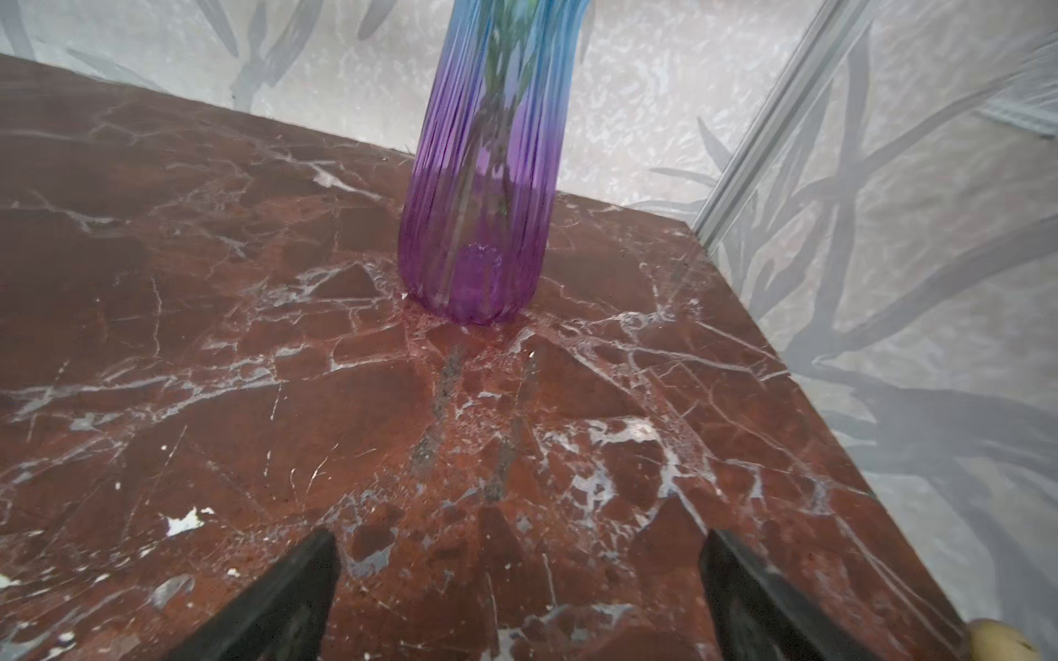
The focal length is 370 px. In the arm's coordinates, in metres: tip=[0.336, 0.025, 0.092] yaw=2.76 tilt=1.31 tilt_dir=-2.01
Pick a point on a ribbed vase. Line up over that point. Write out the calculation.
Ribbed vase: at (481, 217)
Spot straight below the gripper: (464, 633)
Error right in the picture ≈ -0.017 m (measured in the arm's xy plane; from this camera angle, the point appears right of the landing spot)
Error up in the picture ≈ 0.175 m
Picture right, in the arm's axes = (cos(yaw), sin(yaw)) = (cos(2.76), sin(2.76)) = (-0.928, 0.372)
Picture up, in the arm's axes = (-sin(yaw), cos(yaw)) = (-0.372, -0.928)
Move = error right × picture right + error up × picture up = -0.017 × (-0.928, 0.372) + 0.175 × (-0.372, -0.928) = (-0.049, -0.169) m
Goal = tip + move = (0.336, 0.025) + (-0.049, -0.169) = (0.287, -0.144) m
Distance to move = √((-0.049)² + (-0.169)²) = 0.176 m
Lined up to begin with (within 0.02 m)? 0.176 ≥ 0.02, so no
